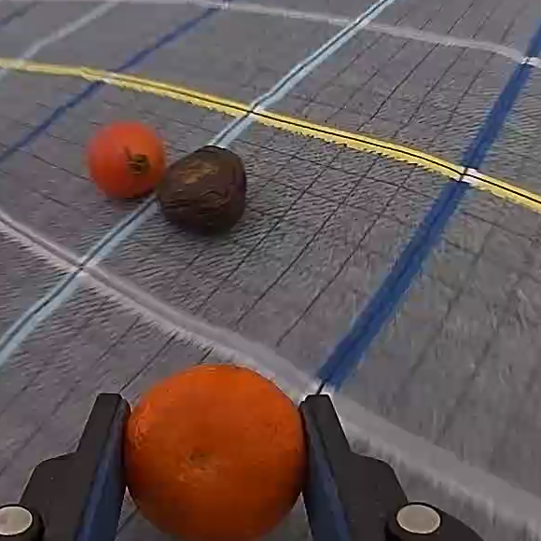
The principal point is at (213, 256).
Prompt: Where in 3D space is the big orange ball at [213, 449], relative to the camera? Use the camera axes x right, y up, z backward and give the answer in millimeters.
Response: [0, -34, -103]

